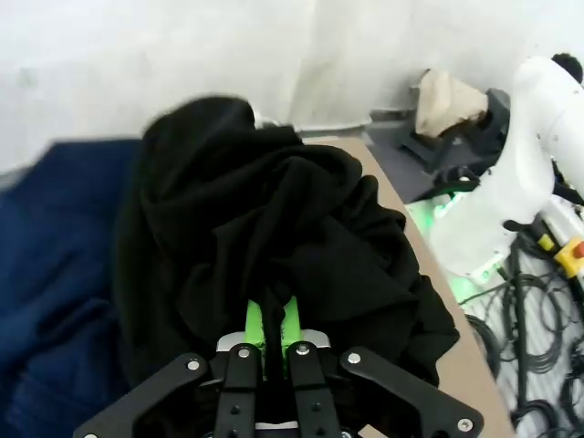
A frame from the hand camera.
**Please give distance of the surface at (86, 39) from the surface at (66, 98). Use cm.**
29.0 cm

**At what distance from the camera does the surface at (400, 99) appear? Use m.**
1.941 m

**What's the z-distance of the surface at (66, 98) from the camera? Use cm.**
110.4 cm

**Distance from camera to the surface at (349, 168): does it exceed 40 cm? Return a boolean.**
false

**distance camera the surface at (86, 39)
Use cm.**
94.6 cm

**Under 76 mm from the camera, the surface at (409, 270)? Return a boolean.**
false

